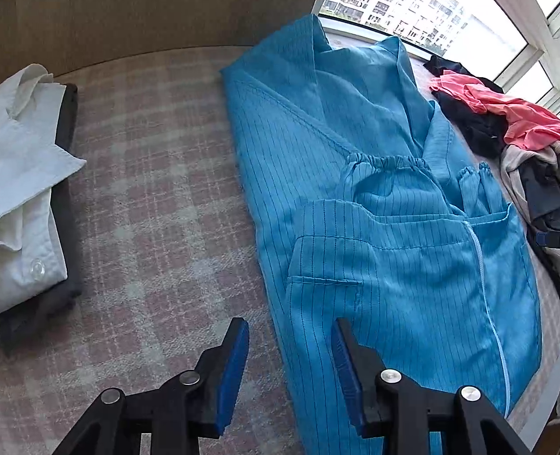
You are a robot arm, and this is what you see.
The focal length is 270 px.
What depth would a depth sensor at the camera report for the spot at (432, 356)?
143 mm
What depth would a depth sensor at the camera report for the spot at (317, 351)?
131 mm
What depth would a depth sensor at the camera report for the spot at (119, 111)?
206 mm
